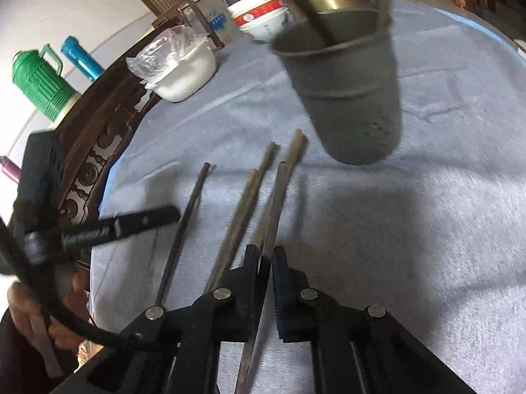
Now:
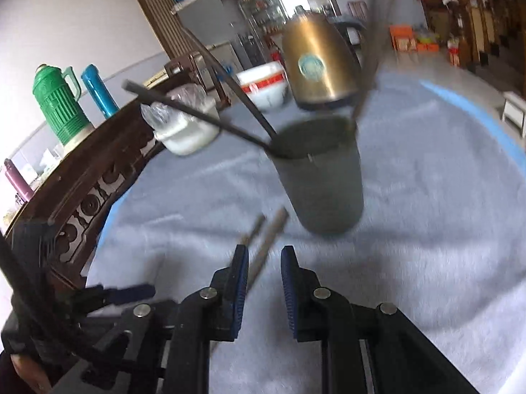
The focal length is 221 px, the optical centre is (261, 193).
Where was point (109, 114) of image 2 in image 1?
[95, 77]
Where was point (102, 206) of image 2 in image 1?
[100, 173]
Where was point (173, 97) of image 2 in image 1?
[158, 41]
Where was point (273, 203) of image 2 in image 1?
[286, 129]
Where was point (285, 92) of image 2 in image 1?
[285, 18]
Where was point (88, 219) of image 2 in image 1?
[87, 190]
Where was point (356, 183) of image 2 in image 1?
[395, 89]
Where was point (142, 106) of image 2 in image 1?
[128, 59]
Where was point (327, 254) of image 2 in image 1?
[363, 185]
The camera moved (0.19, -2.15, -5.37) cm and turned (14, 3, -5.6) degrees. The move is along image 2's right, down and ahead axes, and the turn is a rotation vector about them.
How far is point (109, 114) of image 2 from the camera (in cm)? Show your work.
In image 1: (95, 77)
Lens distortion: too large to triangulate
Depth by eye ≈ 61.4 cm
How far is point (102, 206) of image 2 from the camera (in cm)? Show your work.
In image 1: (100, 173)
Lens distortion: too large to triangulate
Depth by eye ≈ 49.6 cm
